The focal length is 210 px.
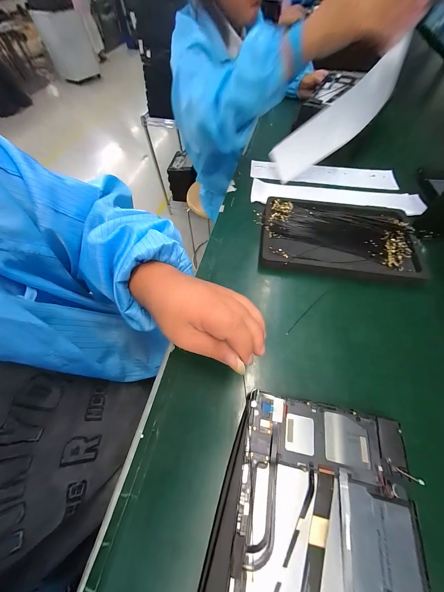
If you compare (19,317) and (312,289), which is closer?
(19,317)

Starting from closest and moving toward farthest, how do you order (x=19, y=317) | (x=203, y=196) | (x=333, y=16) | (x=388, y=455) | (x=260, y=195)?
(x=19, y=317)
(x=388, y=455)
(x=333, y=16)
(x=260, y=195)
(x=203, y=196)

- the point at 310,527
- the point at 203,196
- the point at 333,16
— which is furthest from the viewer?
the point at 203,196

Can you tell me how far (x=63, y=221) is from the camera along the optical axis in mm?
190

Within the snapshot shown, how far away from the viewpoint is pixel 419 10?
0.239 metres

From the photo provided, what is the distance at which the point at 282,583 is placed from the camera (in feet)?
0.530

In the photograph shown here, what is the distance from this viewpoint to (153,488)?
0.213 m

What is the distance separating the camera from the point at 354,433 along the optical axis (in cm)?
21.0

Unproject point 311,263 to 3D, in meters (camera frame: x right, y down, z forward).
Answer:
(0.137, -0.051, 0.322)

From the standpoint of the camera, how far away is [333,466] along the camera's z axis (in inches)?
7.70

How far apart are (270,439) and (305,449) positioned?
34 millimetres

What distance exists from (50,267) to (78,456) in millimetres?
197

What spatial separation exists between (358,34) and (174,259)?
0.370m

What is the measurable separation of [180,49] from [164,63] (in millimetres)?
735

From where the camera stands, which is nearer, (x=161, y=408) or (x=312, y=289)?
(x=161, y=408)

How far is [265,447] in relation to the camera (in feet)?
0.667

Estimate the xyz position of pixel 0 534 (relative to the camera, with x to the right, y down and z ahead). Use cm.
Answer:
(-16.8, 18.0, 15.8)

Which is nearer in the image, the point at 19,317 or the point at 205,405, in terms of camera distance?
the point at 19,317

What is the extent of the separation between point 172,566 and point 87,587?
71mm

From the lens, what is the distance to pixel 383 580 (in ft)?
0.532

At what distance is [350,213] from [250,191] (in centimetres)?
19.5

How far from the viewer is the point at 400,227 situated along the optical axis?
1.145ft

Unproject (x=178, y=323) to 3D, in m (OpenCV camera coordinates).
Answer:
(-0.036, 0.023, 0.174)
